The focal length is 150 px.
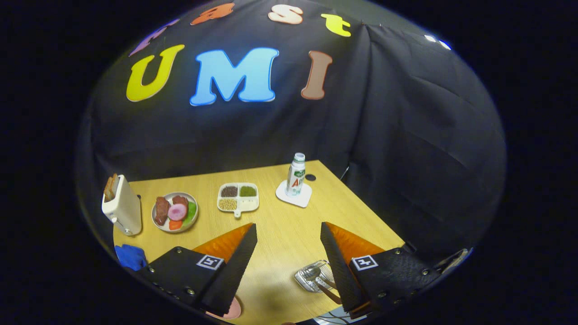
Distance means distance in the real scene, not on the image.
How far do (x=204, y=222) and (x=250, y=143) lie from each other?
452 mm

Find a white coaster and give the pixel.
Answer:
[303, 197]

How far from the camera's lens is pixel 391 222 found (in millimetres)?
774

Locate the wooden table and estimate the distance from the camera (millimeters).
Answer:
(289,234), 444 millimeters

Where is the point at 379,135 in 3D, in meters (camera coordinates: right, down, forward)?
(0.524, -0.231, 0.771)

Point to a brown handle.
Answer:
[328, 292]

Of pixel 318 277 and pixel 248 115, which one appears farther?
pixel 248 115

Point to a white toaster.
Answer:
(122, 208)

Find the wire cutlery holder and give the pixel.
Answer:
(312,276)

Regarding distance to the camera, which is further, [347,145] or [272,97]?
[347,145]

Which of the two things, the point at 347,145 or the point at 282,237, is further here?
the point at 347,145

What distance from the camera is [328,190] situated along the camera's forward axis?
70.4 cm

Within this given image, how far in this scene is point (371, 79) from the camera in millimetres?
651

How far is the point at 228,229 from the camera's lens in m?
0.423

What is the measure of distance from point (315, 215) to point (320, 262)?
0.235m

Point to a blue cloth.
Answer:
(131, 257)

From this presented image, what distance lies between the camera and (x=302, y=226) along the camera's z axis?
19.05 inches

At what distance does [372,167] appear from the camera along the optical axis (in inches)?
33.99

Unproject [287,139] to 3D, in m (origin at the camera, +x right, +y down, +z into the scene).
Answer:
(-0.030, -0.172, 0.759)

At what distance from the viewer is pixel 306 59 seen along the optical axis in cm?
51.6

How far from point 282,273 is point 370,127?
0.946 metres

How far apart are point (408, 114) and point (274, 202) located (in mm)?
877

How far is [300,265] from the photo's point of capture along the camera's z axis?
0.337 metres
